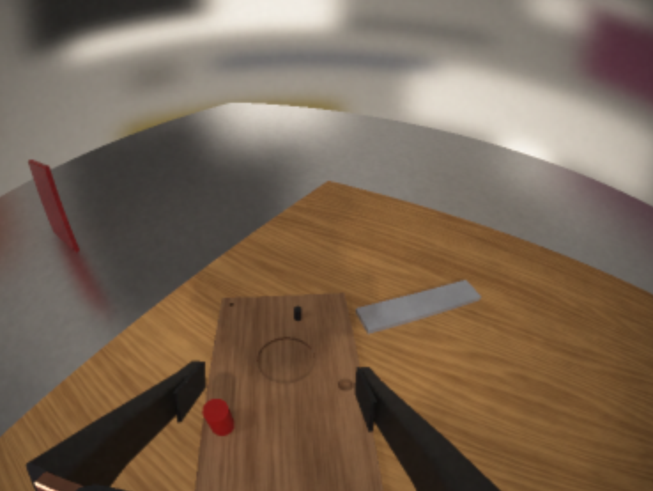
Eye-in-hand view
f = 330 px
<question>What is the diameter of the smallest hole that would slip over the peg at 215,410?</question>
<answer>Approx. 16mm.</answer>
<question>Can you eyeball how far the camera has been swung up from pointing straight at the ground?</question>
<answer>Approx. 56 degrees.</answer>
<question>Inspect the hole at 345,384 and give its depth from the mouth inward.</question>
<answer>Approx. 5mm.</answer>
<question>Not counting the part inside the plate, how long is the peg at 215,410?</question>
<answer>Approx. 21mm.</answer>
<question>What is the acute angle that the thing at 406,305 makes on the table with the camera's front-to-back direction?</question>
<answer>Approx. 69 degrees.</answer>
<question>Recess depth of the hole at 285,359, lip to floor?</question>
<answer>Approx. 3mm.</answer>
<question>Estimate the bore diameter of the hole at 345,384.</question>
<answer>Approx. 11mm.</answer>
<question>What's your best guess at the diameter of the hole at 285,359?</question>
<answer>Approx. 42mm.</answer>
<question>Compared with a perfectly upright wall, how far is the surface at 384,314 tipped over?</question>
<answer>Approx. 89 degrees.</answer>
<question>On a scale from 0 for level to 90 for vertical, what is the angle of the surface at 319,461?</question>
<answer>Approx. 0 degrees.</answer>
